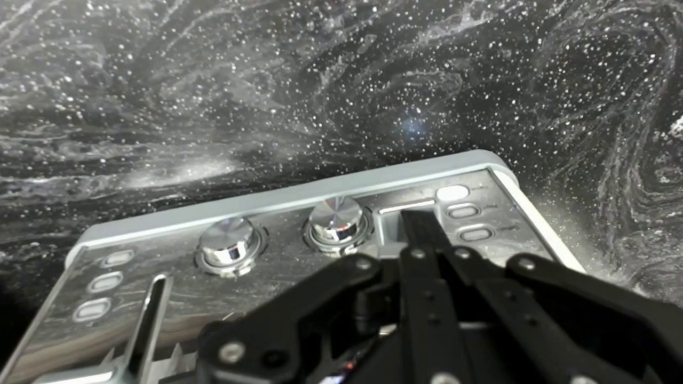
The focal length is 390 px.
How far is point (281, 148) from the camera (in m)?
0.233
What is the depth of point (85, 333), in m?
0.170
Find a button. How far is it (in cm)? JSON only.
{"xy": [453, 193], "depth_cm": 21.5}
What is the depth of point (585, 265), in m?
0.322
